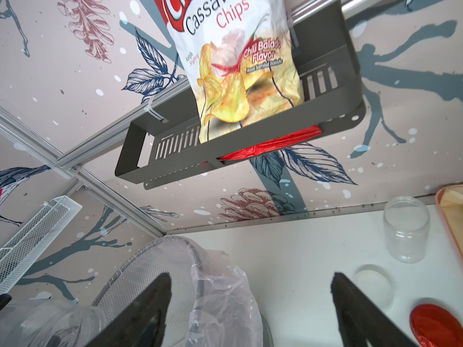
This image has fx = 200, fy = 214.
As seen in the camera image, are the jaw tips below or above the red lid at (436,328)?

above

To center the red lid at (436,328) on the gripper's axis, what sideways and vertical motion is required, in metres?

0.288 right; 0.249 down

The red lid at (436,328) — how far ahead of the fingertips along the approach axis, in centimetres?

10.8

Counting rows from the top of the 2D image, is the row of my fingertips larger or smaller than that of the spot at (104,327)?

smaller

